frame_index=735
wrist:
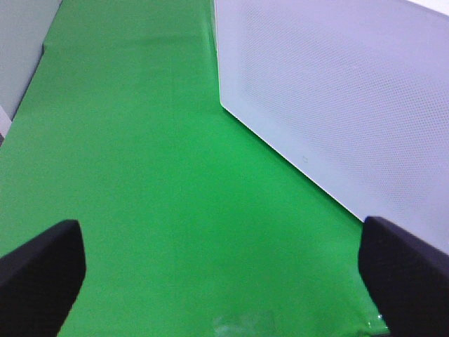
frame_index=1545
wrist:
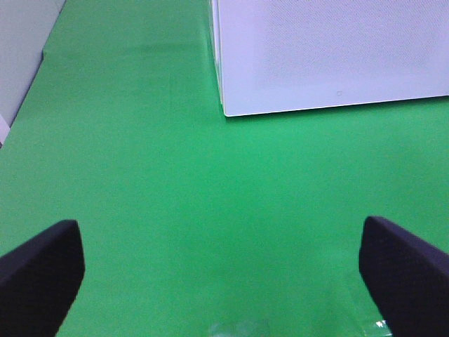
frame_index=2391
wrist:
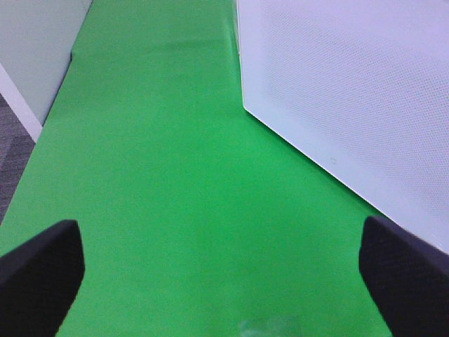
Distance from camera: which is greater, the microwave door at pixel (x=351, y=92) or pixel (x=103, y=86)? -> Pixel (x=103, y=86).
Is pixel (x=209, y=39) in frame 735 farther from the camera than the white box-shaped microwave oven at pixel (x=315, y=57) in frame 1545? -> Yes.
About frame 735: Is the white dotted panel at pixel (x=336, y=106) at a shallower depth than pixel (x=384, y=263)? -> No.
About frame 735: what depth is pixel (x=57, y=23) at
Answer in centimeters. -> 75.5 centimeters.
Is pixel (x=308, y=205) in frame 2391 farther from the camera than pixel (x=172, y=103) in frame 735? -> No.
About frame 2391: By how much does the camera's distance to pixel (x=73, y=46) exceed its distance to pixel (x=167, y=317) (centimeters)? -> 48.2 centimeters.
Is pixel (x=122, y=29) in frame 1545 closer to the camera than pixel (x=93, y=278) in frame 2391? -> No.
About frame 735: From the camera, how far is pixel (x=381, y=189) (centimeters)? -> 34.8 centimeters.
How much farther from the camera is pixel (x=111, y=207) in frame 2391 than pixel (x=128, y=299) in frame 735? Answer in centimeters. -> 10.1 centimeters.
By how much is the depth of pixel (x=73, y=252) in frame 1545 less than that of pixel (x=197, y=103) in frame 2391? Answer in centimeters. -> 50.0 centimeters.
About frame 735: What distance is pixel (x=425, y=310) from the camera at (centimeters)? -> 8.8 centimeters.
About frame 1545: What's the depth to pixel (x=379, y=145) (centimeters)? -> 50.9 centimeters.
